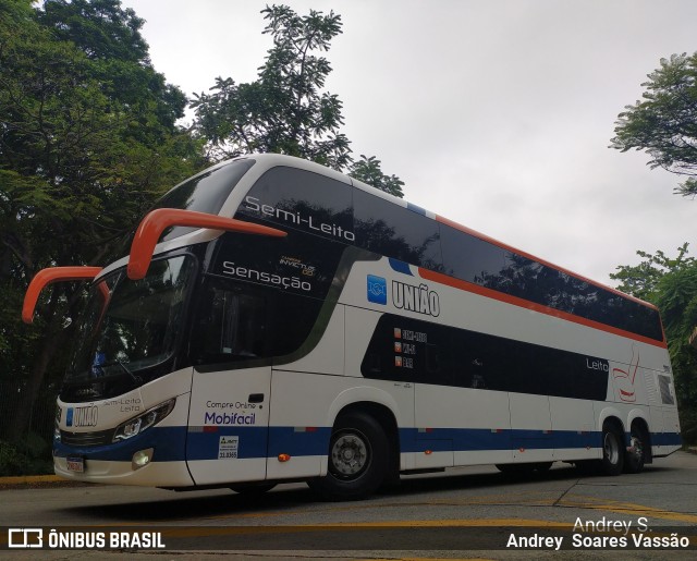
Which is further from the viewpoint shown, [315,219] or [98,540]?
[315,219]

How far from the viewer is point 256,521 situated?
19.9ft

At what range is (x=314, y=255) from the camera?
7.74 m

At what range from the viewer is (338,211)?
8.23 m

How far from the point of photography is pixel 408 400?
335 inches

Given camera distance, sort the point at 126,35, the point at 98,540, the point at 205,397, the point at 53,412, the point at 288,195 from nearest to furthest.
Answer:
the point at 98,540 < the point at 205,397 < the point at 288,195 < the point at 53,412 < the point at 126,35

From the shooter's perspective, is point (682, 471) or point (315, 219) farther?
point (682, 471)

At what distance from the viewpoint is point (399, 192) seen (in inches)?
769

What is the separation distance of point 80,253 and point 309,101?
800 centimetres

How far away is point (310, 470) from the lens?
7.06 m

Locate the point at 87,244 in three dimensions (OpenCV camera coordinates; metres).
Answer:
(-6.06, -0.83, 14.23)

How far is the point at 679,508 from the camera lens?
6832mm

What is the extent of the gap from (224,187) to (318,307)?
72.3 inches

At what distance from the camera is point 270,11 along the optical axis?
18.6m

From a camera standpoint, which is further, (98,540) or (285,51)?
(285,51)

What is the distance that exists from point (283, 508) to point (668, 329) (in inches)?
882

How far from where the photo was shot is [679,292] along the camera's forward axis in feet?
79.6

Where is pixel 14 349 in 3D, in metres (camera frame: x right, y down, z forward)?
(-8.44, 1.73, 15.50)

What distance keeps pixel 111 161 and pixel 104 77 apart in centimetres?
753

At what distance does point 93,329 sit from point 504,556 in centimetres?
524

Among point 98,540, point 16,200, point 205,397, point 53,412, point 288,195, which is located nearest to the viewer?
point 98,540

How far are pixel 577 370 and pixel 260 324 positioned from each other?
25.3 ft

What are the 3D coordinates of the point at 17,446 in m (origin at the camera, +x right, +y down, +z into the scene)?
(-7.13, 3.57, 13.22)
